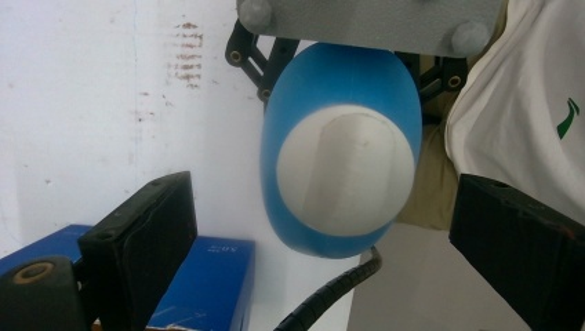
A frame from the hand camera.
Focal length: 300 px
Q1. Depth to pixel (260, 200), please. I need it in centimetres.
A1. 38.0 centimetres

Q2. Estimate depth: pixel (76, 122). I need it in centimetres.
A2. 36.2 centimetres

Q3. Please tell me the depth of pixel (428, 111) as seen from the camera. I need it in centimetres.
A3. 50.8 centimetres

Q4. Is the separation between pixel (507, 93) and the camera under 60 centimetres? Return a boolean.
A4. True

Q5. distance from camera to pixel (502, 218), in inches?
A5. 3.1 inches

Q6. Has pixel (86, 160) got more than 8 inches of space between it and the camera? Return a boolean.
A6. True

